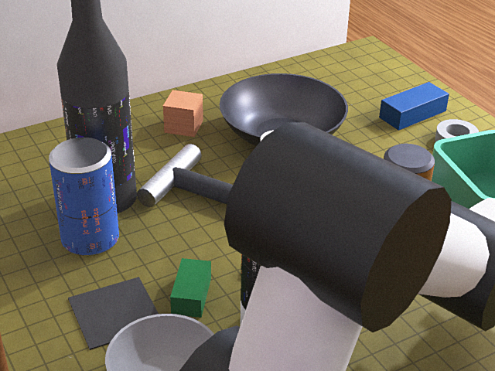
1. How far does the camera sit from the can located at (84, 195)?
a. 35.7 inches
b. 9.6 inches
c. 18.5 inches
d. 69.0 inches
a. 35.7 inches
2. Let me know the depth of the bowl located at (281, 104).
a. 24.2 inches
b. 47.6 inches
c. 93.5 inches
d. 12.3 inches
b. 47.6 inches
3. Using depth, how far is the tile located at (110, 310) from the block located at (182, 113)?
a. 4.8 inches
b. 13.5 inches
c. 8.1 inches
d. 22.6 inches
b. 13.5 inches
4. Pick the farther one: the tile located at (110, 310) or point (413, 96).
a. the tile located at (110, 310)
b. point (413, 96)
b. point (413, 96)
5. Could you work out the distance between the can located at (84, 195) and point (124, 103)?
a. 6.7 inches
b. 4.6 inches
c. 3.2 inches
b. 4.6 inches
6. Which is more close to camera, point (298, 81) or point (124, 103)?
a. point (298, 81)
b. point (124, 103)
b. point (124, 103)
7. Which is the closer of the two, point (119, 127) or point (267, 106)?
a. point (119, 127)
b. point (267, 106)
a. point (119, 127)
